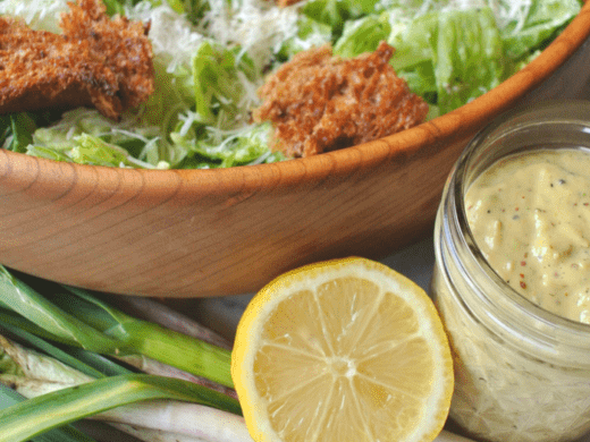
length estimate for the toasted bread crouton at (337, 101): 2.0 inches
the toasted bread crouton at (337, 101) camera distance: 13.5 inches
the lemon slice at (343, 371) z-depth: 12.6 inches
